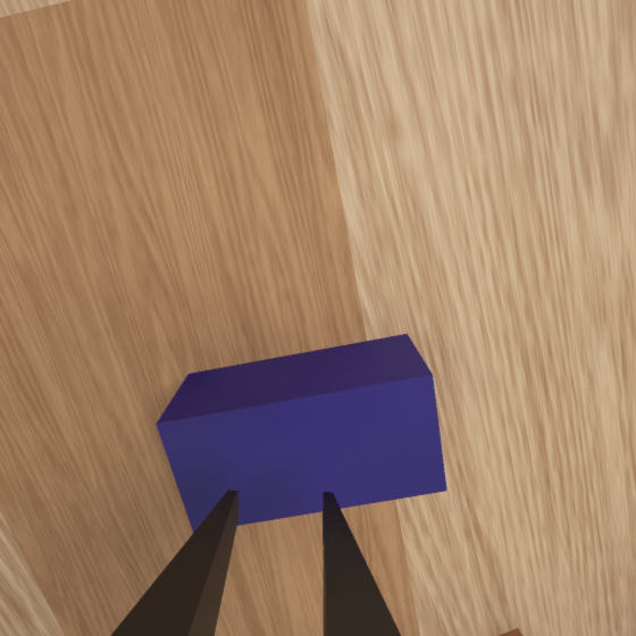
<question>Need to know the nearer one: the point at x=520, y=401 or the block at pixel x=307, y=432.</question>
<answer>Between the point at x=520, y=401 and the block at pixel x=307, y=432, the lens is nearest to the block at pixel x=307, y=432.</answer>
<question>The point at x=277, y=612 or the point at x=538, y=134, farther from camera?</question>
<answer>Of the point at x=277, y=612 and the point at x=538, y=134, the one farther from the camera is the point at x=277, y=612.</answer>
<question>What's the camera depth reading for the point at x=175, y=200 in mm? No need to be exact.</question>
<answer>In this image, the depth of the point at x=175, y=200 is roughly 185 mm.</answer>
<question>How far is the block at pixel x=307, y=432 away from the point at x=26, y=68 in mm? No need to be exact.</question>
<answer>Between the block at pixel x=307, y=432 and the point at x=26, y=68, the distance is 178 mm.</answer>
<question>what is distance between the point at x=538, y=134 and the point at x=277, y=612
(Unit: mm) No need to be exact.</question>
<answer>The distance separating the point at x=538, y=134 and the point at x=277, y=612 is roughly 284 mm.</answer>
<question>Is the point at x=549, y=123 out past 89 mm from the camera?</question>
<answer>Yes.</answer>
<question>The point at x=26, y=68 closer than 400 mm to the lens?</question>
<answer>Yes.</answer>
